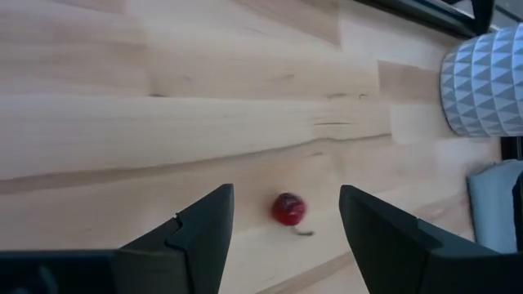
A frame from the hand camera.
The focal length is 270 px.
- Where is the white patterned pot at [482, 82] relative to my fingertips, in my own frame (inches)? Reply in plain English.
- The end effector reaches the white patterned pot with its fingertips after moving 9.3 inches right, 1.0 inches up and 8.2 inches forward.
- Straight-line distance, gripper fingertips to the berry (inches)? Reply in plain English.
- Straight-line range from the fingertips to the berry: 2.9 inches.
